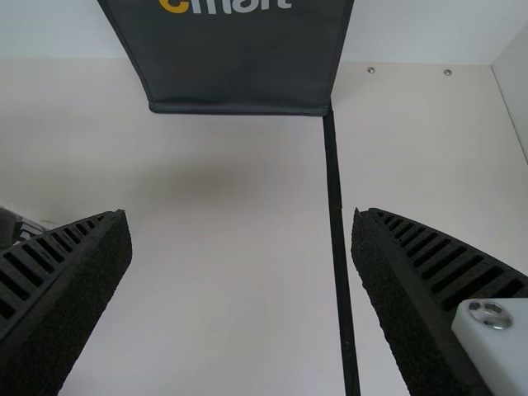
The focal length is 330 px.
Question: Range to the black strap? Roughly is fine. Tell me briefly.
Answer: The depth is 0.42 metres.

